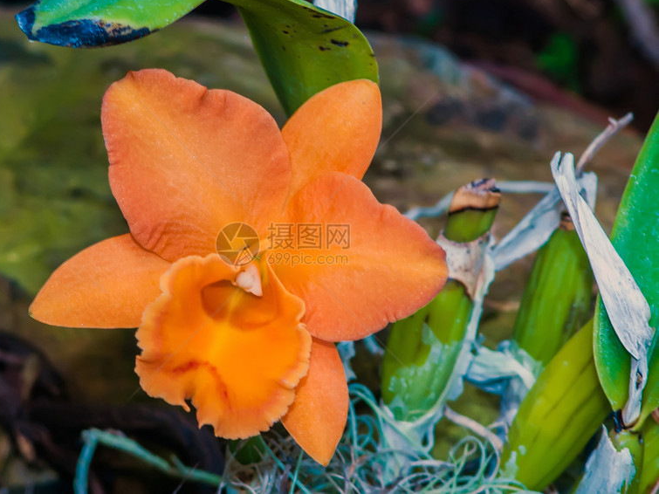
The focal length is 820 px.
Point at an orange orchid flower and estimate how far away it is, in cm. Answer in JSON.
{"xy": [254, 297], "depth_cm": 17.4}
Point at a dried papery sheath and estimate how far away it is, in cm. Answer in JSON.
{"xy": [610, 284], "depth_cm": 16.6}
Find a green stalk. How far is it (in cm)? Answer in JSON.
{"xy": [439, 319], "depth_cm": 18.7}
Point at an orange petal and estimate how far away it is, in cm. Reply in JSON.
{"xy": [190, 161], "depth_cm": 17.2}
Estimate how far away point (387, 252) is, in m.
0.164
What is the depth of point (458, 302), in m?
0.186
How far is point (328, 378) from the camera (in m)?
0.172
